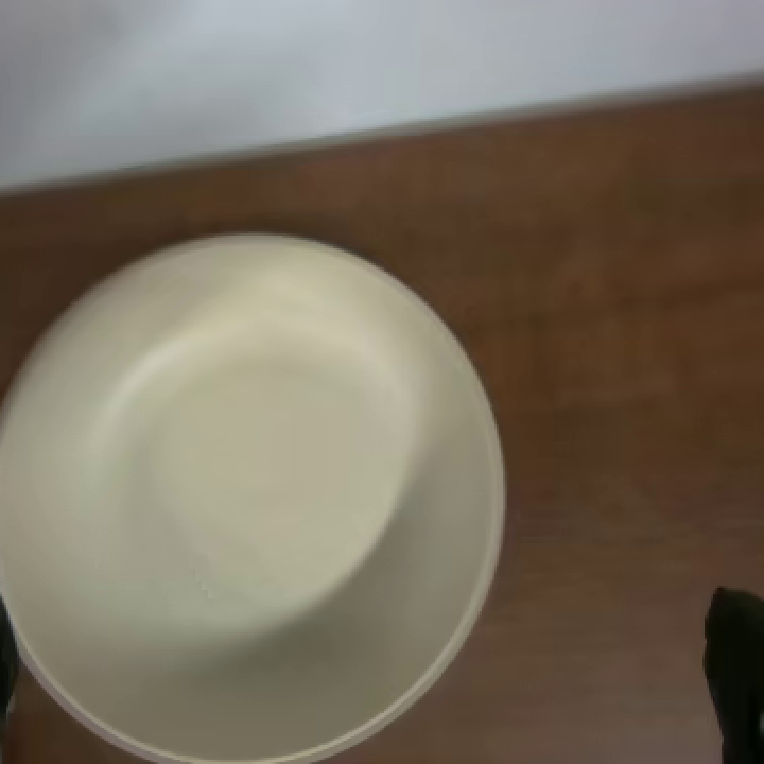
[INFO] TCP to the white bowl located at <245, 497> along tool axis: 18.6 centimetres.
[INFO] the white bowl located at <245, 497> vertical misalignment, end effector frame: Down by 10.4 centimetres.
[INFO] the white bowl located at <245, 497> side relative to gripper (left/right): Left.
